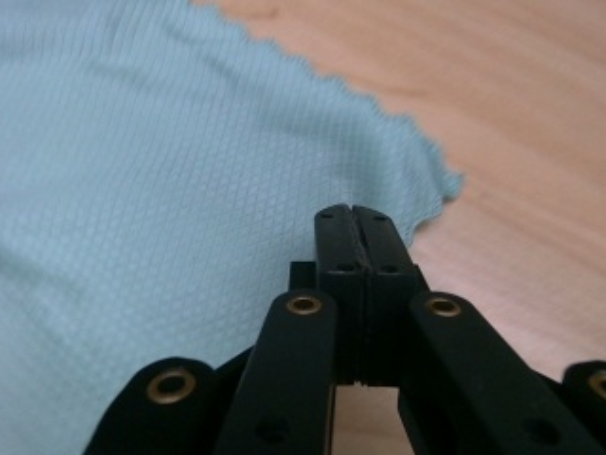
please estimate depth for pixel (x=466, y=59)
6.1 inches.
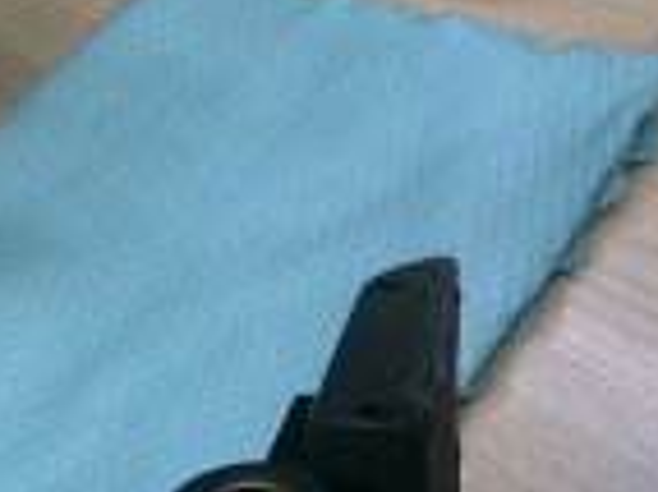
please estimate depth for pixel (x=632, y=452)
5.4 inches.
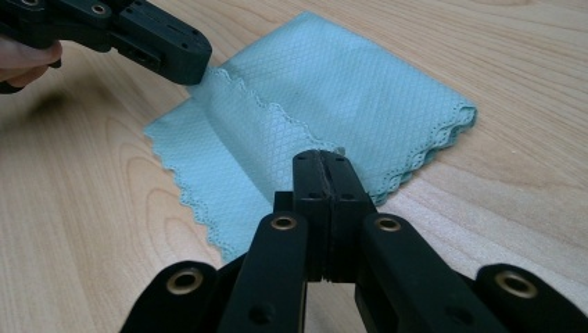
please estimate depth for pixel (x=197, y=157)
6.2 inches.
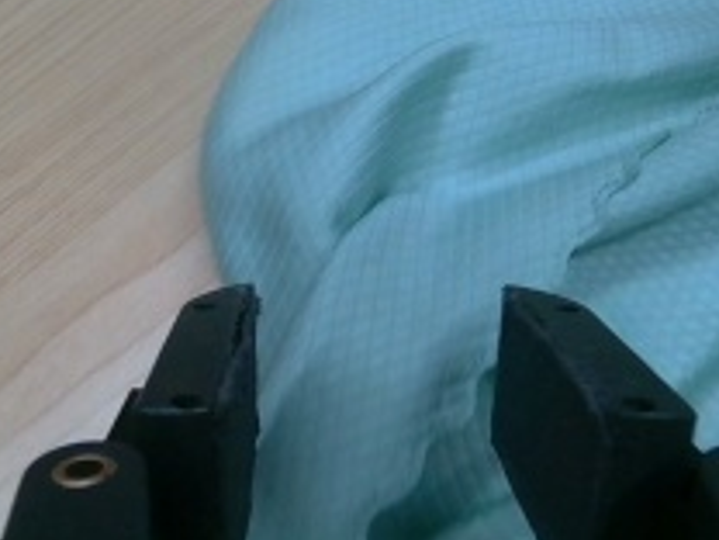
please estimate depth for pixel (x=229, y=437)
3.0 inches.
